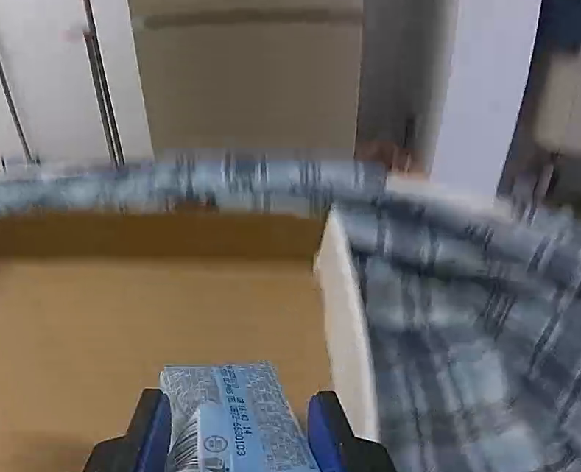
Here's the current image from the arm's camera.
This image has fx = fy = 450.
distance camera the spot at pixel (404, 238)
roughly 265 mm

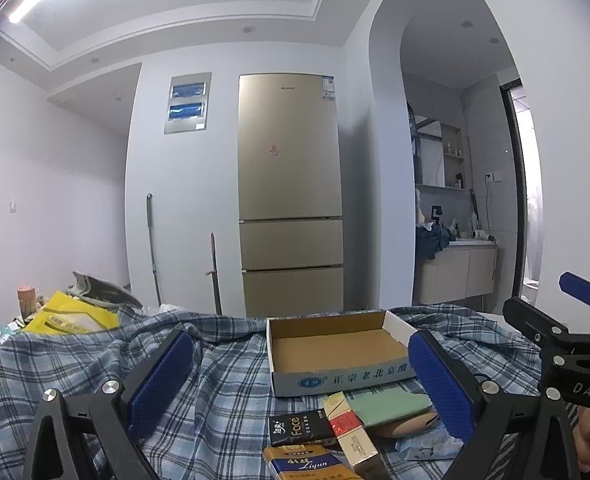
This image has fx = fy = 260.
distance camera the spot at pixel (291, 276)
roughly 1306 mm

